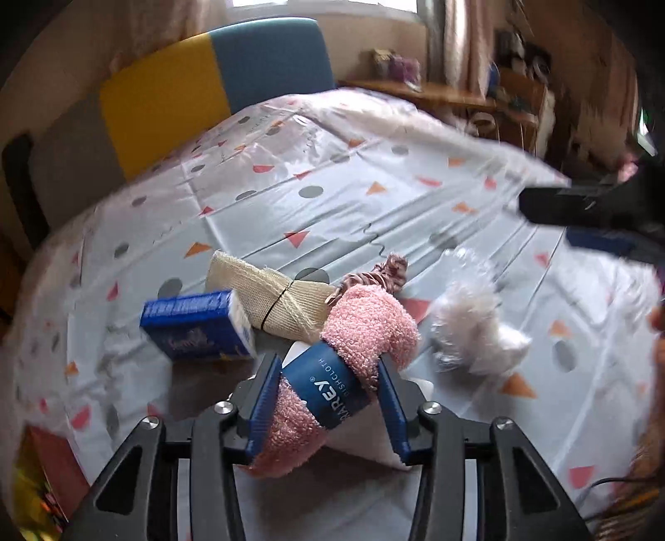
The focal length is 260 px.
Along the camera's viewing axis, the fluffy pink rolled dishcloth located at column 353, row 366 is 110 mm out.
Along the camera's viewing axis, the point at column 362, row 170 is 327 mm out.
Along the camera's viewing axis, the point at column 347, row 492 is 118 mm out.
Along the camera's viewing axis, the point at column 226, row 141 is 477 mm out.
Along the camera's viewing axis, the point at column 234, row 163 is 396 mm out.
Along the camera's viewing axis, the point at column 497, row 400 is 143 mm out.
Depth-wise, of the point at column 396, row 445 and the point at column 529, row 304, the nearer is the point at column 396, row 445.
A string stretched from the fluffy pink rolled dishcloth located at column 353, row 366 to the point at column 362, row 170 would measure 298 mm.
